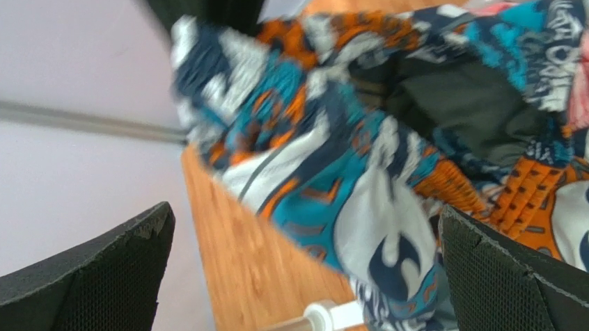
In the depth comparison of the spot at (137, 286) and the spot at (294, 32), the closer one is the spot at (137, 286).
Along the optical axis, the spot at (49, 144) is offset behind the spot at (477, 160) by 54.2 cm.
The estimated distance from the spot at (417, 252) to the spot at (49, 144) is 82.8 cm.
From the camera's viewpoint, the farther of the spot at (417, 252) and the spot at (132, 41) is the spot at (132, 41).
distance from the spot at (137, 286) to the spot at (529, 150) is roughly 28.1 cm
